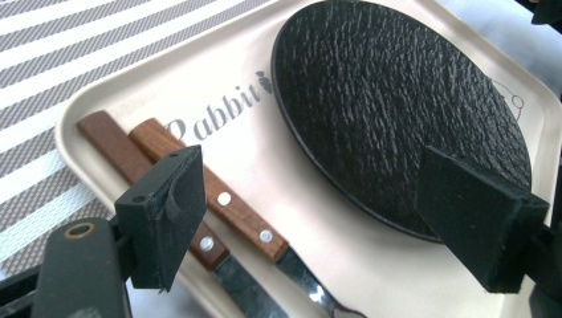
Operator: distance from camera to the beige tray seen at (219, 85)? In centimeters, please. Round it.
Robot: It's 19 cm away.
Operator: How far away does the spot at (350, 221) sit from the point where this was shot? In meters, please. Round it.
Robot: Close to 0.17 m.
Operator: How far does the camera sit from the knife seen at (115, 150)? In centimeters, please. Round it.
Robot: Around 14 cm.
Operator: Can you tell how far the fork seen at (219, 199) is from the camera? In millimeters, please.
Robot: Close to 142 mm.
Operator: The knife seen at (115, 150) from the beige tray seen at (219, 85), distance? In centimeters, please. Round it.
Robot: Estimated: 8 cm.
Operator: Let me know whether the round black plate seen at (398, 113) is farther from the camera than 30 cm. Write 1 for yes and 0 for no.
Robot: 0
